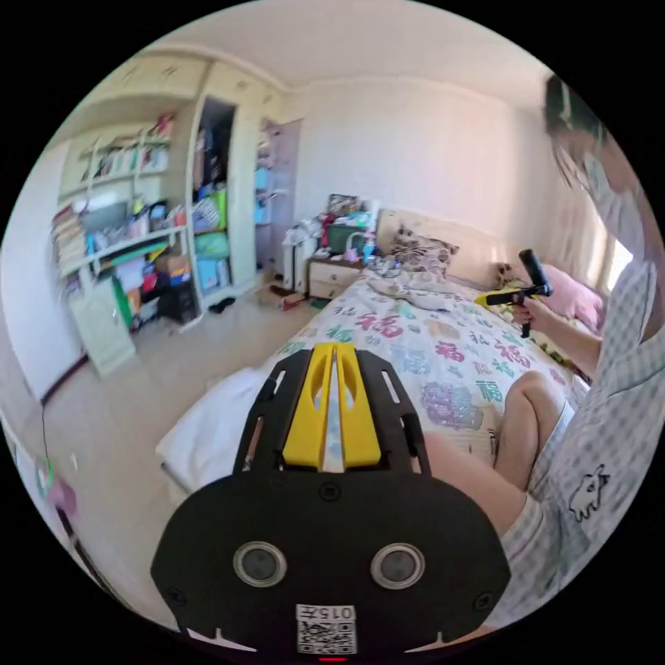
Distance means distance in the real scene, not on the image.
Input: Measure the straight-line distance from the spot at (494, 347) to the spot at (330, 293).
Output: 1.78 m
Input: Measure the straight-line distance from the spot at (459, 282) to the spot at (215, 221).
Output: 3.06 m
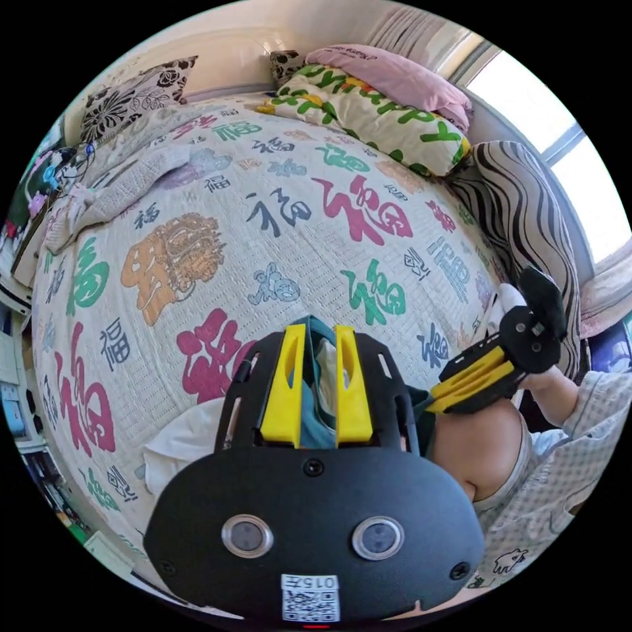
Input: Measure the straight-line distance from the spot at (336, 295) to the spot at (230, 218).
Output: 0.26 m
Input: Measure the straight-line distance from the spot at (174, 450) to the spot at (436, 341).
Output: 0.53 m
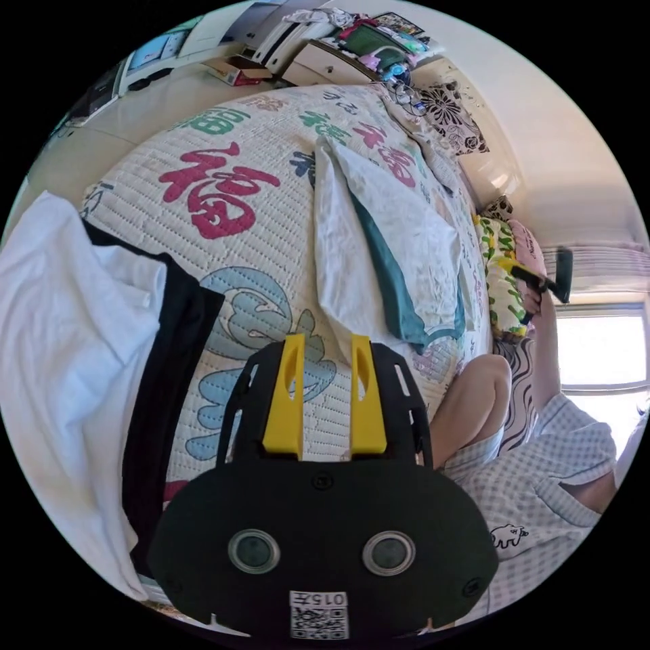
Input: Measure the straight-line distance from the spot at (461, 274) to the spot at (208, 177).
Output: 0.78 m
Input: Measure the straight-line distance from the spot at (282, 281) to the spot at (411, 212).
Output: 0.39 m
